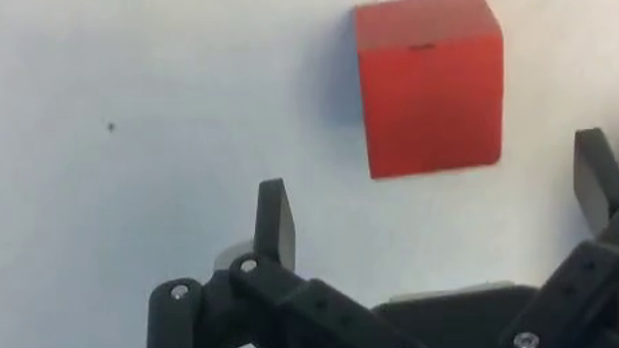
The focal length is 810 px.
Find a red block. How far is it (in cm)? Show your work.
Pixel: (429, 81)
Endpoints: (361, 91), (504, 75)
Apparent span = sqrt((504 - 361)^2 + (91 - 75)^2) = 144 px
Actual span: about 4.9 cm
Depth = focal length * actual span / apparent span = 810 * 4.9 / 144 = 27.6 cm
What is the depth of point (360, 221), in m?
0.37
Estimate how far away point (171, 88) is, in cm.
33.4
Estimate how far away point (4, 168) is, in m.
0.35
